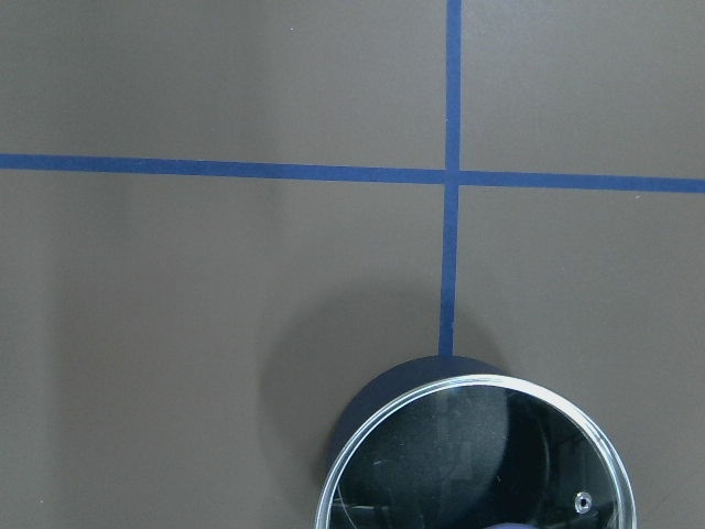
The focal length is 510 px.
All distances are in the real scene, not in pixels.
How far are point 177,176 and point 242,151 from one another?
0.047 meters

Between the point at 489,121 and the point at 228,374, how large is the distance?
0.828ft

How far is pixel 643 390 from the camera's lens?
1.210 feet

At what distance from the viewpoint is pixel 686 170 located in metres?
0.363

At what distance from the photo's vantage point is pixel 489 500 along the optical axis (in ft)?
1.153

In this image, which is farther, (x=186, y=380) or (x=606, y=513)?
(x=186, y=380)

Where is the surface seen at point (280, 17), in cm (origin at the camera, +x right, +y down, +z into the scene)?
(-4.9, -16.9, 34.7)

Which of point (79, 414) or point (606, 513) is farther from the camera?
point (79, 414)

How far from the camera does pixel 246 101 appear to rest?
1.142 ft

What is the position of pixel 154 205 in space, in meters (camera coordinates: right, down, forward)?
(-0.135, -0.042, 0.348)

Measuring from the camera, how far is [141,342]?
35.2 centimetres

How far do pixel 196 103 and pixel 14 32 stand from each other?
129 mm

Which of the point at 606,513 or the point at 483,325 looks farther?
the point at 483,325

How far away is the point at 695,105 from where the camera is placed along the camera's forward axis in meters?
0.361

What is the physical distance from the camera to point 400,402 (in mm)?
272

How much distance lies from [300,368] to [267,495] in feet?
0.304

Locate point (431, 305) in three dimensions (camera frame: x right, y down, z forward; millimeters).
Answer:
(55, 27, 360)

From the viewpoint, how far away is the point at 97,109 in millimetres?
344

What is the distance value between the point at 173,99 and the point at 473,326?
0.259 m

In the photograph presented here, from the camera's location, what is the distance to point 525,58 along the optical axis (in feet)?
1.164

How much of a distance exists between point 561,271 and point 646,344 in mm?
82
